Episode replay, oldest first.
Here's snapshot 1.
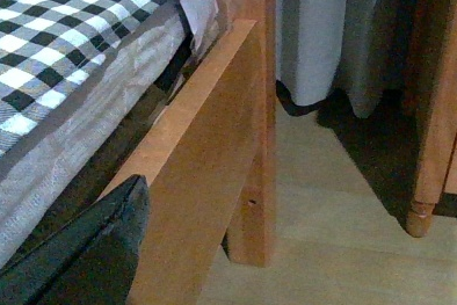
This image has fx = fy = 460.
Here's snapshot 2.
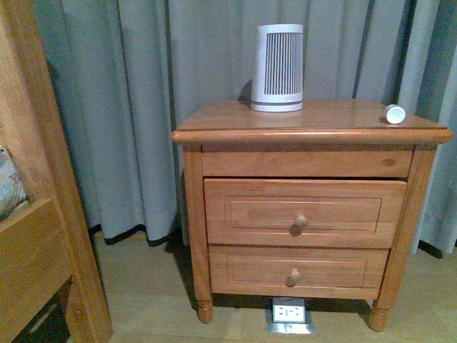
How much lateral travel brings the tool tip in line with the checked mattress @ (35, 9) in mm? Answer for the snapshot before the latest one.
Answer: Left by 145mm.
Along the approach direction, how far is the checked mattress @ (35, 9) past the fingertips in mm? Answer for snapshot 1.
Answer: Roughly 160mm.
